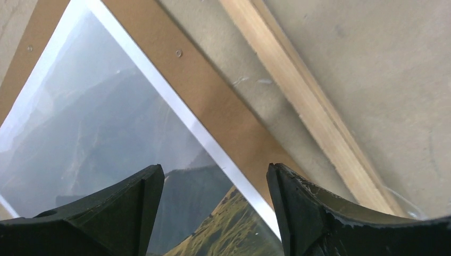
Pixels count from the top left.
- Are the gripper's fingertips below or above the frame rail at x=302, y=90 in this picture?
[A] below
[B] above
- A
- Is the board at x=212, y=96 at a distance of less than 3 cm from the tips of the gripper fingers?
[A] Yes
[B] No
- B
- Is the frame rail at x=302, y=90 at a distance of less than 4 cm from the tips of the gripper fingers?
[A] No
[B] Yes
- A
